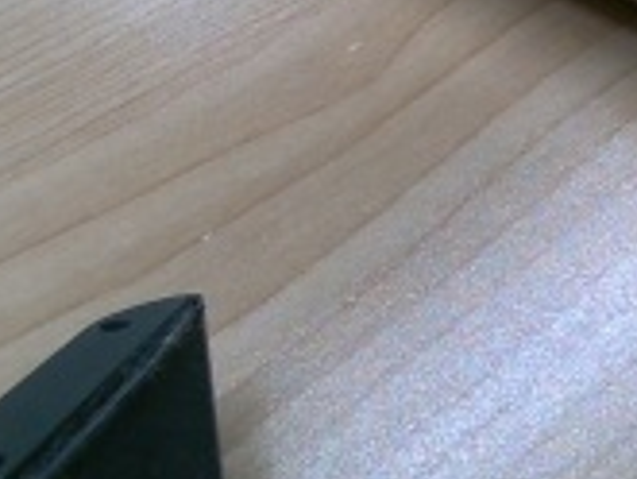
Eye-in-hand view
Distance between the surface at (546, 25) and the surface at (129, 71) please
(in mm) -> 72mm
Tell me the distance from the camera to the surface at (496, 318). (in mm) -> 120mm
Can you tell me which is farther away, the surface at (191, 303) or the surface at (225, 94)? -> The surface at (225, 94)
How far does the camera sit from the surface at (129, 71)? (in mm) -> 152mm
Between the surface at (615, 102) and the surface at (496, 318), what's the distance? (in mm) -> 45mm
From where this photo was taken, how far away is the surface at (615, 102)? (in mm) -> 136mm
